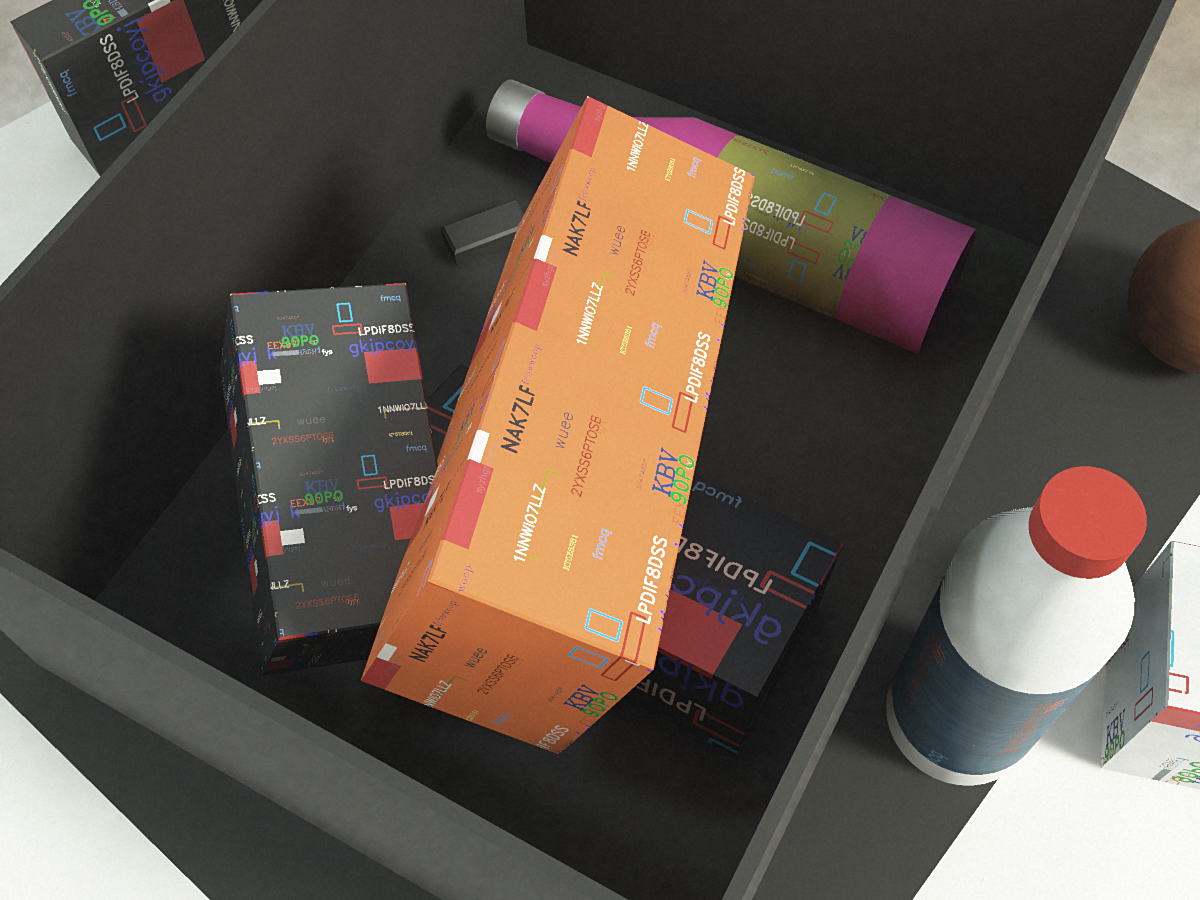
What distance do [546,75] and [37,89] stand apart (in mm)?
1396

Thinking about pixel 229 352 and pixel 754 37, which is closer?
pixel 229 352

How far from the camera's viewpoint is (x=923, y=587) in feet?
1.903

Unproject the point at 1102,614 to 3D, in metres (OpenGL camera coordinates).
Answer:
(0.152, -0.050, -0.417)

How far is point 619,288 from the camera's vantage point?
45.2cm

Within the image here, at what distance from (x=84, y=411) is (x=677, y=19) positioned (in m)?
0.333

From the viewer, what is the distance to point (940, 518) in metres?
0.596

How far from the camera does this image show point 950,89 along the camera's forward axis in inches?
24.07

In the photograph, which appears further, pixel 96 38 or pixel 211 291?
pixel 96 38

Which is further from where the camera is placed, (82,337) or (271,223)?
(271,223)

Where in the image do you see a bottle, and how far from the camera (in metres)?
(797, 224), 0.601 metres

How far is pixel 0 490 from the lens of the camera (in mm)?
492

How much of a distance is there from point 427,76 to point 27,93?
4.713 feet

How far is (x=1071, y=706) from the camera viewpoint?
0.554 m

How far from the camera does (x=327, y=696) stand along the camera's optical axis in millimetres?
558

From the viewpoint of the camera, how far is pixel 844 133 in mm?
667

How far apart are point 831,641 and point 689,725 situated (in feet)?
0.267

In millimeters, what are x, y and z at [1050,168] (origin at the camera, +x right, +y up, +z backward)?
(202, 126, -619)
